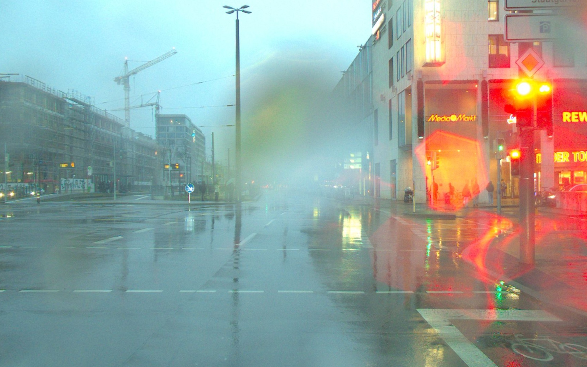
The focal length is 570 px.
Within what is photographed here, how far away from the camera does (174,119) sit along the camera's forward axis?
1530 inches

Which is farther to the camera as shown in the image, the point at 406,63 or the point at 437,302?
the point at 406,63

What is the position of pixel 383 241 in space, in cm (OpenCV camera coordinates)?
(899, 555, 5726)

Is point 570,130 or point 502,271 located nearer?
point 502,271

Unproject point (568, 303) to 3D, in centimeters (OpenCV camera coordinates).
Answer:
(352, 146, 721)

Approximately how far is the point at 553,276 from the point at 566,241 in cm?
477

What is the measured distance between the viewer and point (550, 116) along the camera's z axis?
146 ft

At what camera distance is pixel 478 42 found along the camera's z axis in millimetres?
10766

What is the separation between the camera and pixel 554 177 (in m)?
44.7

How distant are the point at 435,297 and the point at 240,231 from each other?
3868cm

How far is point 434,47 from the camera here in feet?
35.7

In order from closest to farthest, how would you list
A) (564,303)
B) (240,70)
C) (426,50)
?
(564,303) < (426,50) < (240,70)

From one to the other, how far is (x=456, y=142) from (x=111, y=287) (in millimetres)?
43702

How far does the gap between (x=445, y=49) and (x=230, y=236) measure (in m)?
30.2

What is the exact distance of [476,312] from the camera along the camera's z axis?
268 inches

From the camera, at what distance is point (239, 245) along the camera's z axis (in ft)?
45.2

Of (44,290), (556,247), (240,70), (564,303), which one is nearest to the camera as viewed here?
(564,303)

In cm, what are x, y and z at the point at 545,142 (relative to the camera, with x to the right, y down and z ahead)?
(2001, -307, 4479)

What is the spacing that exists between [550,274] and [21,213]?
39.4m

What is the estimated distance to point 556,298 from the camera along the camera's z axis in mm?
7521

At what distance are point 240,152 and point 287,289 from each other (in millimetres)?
38184

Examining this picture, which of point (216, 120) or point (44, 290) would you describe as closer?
point (44, 290)

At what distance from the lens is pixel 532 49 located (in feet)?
34.5
